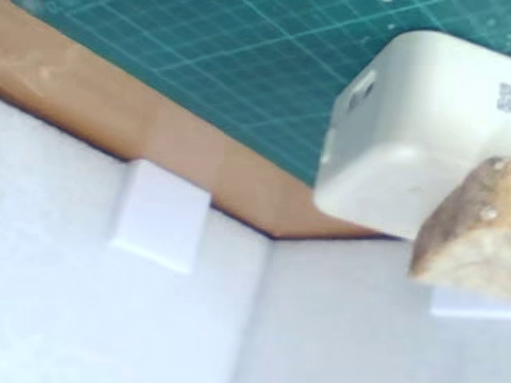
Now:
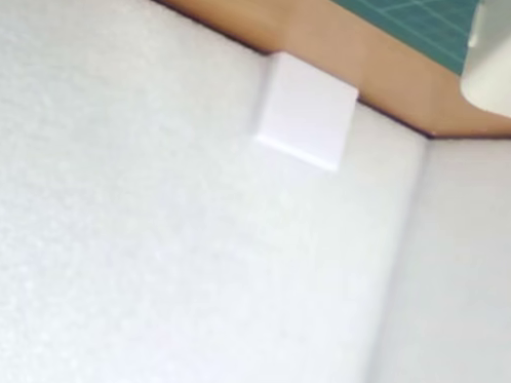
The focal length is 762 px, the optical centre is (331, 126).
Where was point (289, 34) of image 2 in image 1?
[150, 143]
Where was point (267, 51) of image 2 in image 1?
[127, 158]
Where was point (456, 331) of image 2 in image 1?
out of view
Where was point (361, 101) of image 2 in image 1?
[213, 205]
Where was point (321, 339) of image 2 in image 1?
out of view
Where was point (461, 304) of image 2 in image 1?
out of view
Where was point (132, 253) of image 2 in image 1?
out of view
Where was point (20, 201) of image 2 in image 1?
out of view
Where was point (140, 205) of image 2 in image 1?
out of view
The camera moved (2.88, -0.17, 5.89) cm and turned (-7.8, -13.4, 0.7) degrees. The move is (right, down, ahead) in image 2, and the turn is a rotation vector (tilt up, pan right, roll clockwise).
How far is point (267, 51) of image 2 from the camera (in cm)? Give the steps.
Same point in image 1: (127, 158)
Lens distortion: small
Corrected for the turn = (127, 158) rotated by (7.8, 13.4, -0.7) degrees = (310, 56)
Parallax in x = 310 − 267 = 43 px
Pixels from centre = 310 − 331 = -21 px
Depth = (focal length × move right − pixels from centre × move ahead) ÷ parallax = (762 × 2.88 − (-21) × 5.89) ÷ 43 = (2194.56 − (-123.69)) ÷ 43 = 2318.25 ÷ 43 = 53.9 cm
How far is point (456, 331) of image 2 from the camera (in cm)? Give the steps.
Same point in image 1: out of view, so can't triangulate
Estimated depth ≈ 57.3 cm
